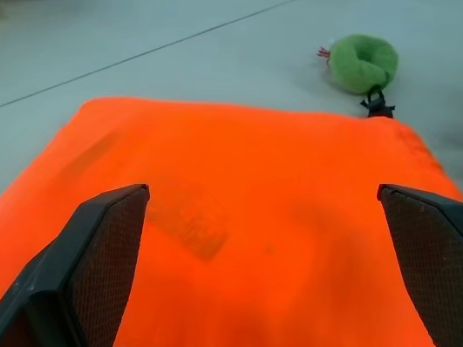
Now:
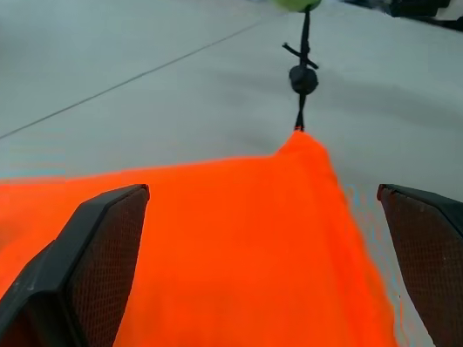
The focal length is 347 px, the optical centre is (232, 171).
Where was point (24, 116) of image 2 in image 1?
[118, 53]
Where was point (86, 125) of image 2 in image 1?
[174, 64]
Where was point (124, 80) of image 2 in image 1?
[208, 28]
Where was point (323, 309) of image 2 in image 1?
hidden
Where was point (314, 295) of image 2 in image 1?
hidden
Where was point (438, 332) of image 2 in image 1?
on the gripper
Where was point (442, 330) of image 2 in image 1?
on the gripper
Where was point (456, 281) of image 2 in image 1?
on the gripper
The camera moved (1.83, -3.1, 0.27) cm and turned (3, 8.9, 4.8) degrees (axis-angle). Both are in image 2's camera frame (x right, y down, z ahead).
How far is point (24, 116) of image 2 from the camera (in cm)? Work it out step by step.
Match in image 1: (118, 53)
Lens distortion: small
Without the rotation = (118, 53) rotated by (-3, -8.9, -4.8) degrees = (48, 78)
Parallax in y = 78 - 116 = -38 px
Pixels from centre = 78 - 171 = -93 px
Depth = (focal length · move down - pixels from centre · move ahead) / parallax = (347 · (-3.1) - (-93) · 0.27) / (-38) = (-1075.7 - (-25.11)) / (-38) = -1050.59 / (-38) = 27.6 cm
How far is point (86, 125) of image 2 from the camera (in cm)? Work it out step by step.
Match in image 1: (174, 64)
Lens distortion: small
Without the rotation = (174, 64) rotated by (-3, -8.9, -4.8) degrees = (110, 87)
Parallax in y = 87 - 125 = -38 px
Pixels from centre = 87 - 171 = -84 px
Depth = (focal length · move down - pixels from centre · move ahead) / parallax = (347 · (-3.1) - (-84) · 0.27) / (-38) = (-1075.7 - (-22.68)) / (-38) = -1053.02 / (-38) = 27.7 cm
